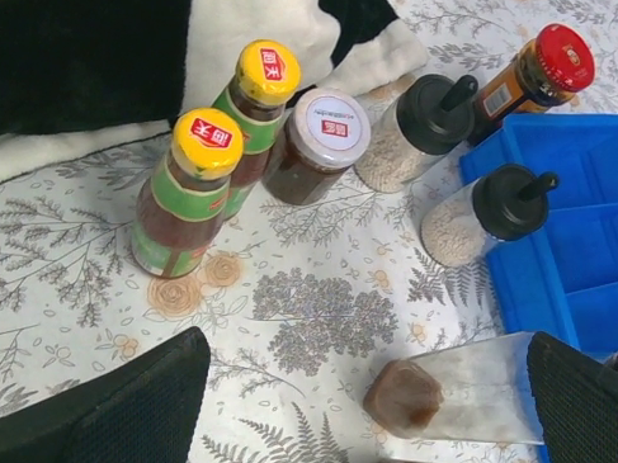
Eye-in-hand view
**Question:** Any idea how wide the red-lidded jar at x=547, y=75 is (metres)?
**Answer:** 0.05 m.

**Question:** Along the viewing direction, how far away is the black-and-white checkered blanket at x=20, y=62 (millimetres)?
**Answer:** 310 mm.

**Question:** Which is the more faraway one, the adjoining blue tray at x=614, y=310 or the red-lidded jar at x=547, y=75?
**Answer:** The adjoining blue tray.

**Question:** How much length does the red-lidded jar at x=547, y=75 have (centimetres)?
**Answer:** 14 cm.

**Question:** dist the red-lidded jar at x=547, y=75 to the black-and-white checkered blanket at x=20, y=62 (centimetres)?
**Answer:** 40 cm.

